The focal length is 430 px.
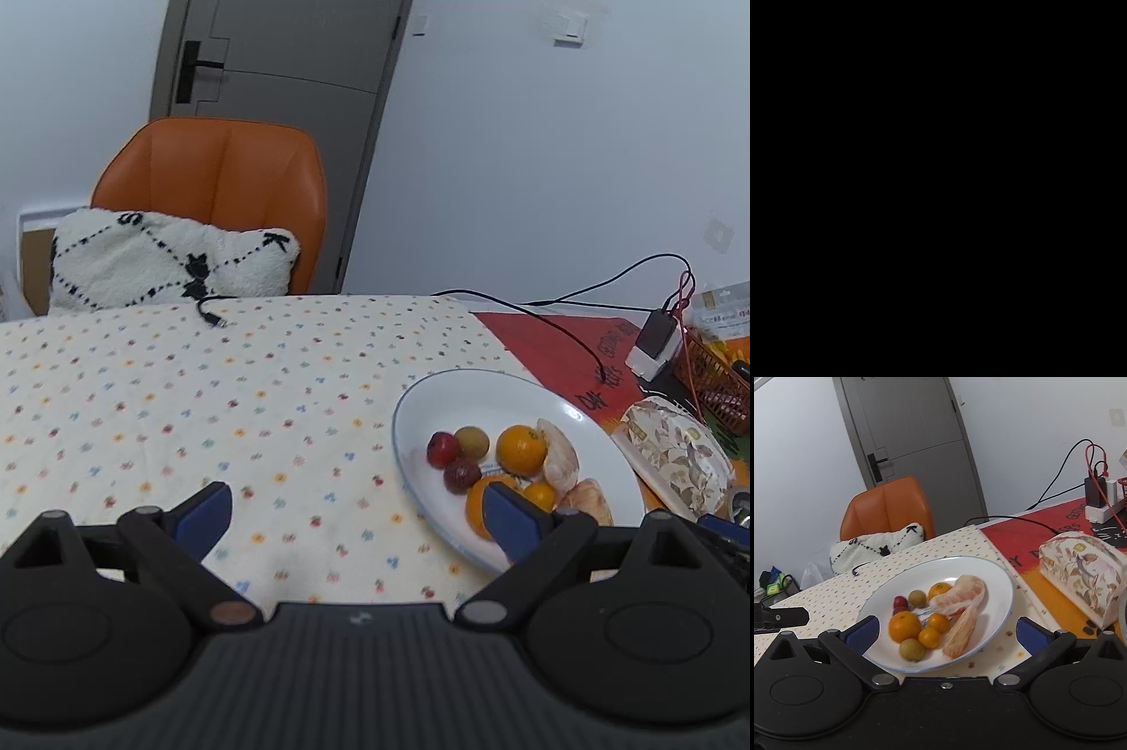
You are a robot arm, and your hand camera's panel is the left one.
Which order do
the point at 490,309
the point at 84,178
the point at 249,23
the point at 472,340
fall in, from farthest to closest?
the point at 84,178 > the point at 249,23 > the point at 490,309 > the point at 472,340

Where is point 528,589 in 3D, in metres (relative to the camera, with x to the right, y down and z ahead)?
(0.028, 0.038, 0.066)

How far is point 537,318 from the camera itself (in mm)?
600

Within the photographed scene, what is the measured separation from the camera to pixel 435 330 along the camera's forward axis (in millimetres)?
489

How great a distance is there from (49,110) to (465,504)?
1.648 meters

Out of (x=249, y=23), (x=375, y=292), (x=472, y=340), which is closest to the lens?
(x=472, y=340)

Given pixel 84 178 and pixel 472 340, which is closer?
pixel 472 340

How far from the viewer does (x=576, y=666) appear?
44mm

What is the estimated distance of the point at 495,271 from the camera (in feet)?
3.773

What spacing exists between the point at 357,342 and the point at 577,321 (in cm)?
43.1

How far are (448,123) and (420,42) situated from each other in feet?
1.400

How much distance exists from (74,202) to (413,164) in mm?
1243

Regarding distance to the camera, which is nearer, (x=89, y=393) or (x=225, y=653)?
(x=225, y=653)

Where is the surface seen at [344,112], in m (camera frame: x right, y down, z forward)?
(-0.110, -1.032, 1.459)

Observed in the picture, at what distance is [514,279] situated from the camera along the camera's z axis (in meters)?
1.086

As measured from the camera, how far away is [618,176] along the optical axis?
0.759 m

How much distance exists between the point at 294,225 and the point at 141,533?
2.438 feet

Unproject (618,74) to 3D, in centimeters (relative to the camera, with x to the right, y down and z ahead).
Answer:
(56.1, -68.4, 67.6)

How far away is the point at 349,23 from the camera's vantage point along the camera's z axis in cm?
121.3

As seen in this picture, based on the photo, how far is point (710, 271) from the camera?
616mm

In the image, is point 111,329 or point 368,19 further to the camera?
point 368,19

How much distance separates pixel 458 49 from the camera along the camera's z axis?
1091 mm
